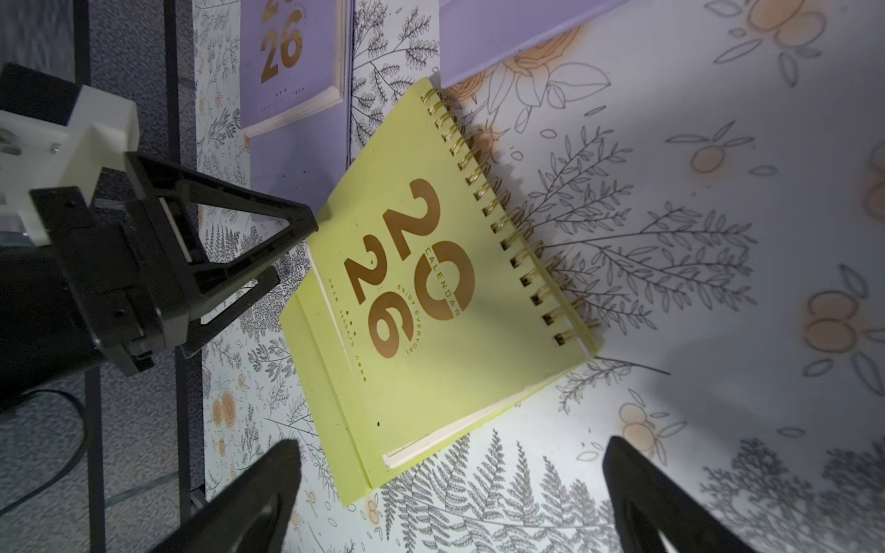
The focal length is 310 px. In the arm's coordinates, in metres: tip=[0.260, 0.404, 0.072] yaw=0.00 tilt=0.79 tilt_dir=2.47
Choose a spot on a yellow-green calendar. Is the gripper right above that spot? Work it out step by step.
Yellow-green calendar: at (431, 323)
Going straight down, the gripper lands at: (520, 403)
Error right in the picture ≈ -0.047 m
Error up in the picture ≈ 0.029 m
Picture right, in the arm's axes = (cos(yaw), sin(yaw)) = (cos(0.00), sin(0.00)) = (1.000, 0.000)
Picture up, in the arm's axes = (-sin(yaw), cos(yaw)) = (0.000, 1.000)
Move = error right × picture right + error up × picture up = -0.047 × (1.000, 0.000) + 0.029 × (0.000, 1.000) = (-0.047, 0.029) m
Goal = tip + move = (0.260, 0.404) + (-0.047, 0.029) = (0.213, 0.433) m
Distance to move = √((-0.047)² + 0.029²) = 0.055 m
Lined up (within 0.02 m)? 0.055 ≥ 0.02, so no
